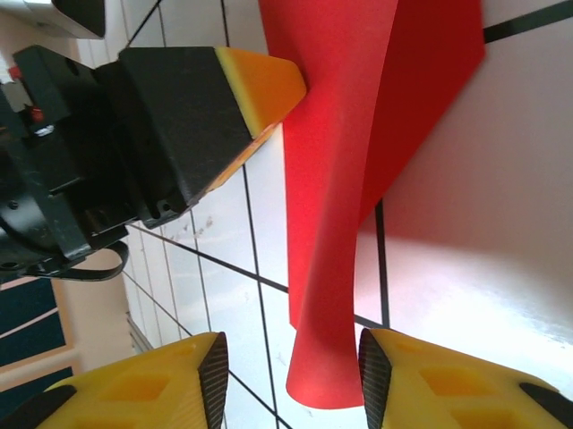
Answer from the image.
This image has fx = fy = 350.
How would you describe where the red paper at [346, 44] is, relative to the fingers, on all three gripper axes? Answer in a sentence.
To bring the fingertips to the red paper at [346, 44], the gripper must move 2.0 cm right, 7.2 cm up and 7.7 cm forward.
